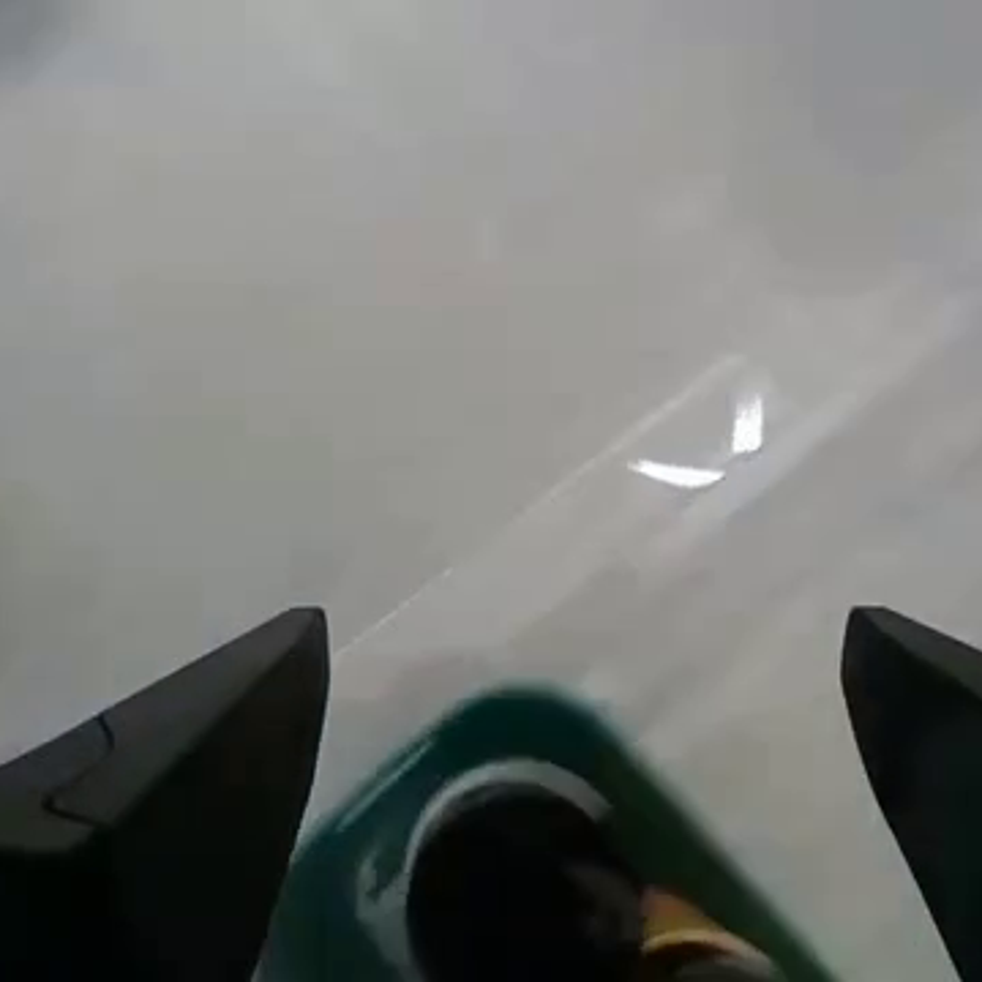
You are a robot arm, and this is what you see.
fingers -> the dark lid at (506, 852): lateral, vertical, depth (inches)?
Left by 0.5 in / down by 2.8 in / forward by 1.8 in
